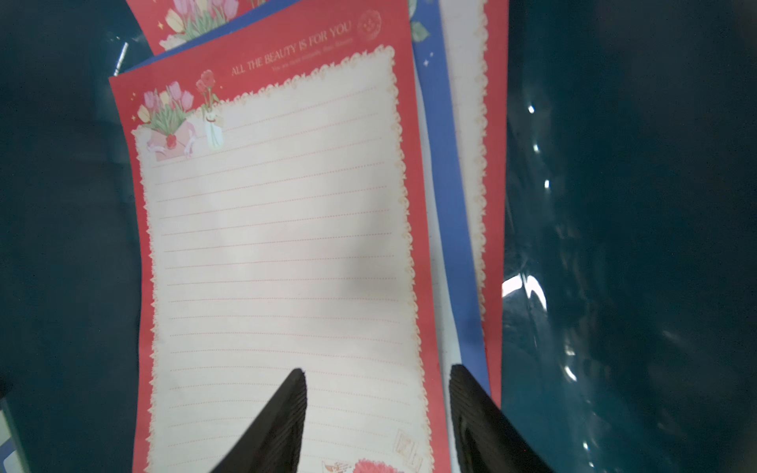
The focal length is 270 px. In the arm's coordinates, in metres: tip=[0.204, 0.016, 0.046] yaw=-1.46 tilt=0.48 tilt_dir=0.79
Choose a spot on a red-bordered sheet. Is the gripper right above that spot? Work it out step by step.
Red-bordered sheet: pixel (269, 122)
Spot straight below the gripper: (393, 349)
Gap right in the picture ≈ -0.058 m
Gap up in the picture ≈ 0.094 m
Picture right, in the arm's axes = (cos(yaw), sin(yaw)) = (cos(-1.46), sin(-1.46)) = (0.111, -0.994)
Picture up, in the arm's axes = (-sin(yaw), cos(yaw)) = (0.994, 0.111)
Move = gap right × picture right + gap up × picture up = -0.058 × (0.111, -0.994) + 0.094 × (0.994, 0.111) = (0.087, 0.068) m
Goal = tip + move = (0.204, 0.016) + (0.087, 0.068) = (0.291, 0.084) m
Distance to move = √(0.087² + 0.068²) = 0.110 m
Lined up (within 0.02 m)? 0.110 ≥ 0.02, so no
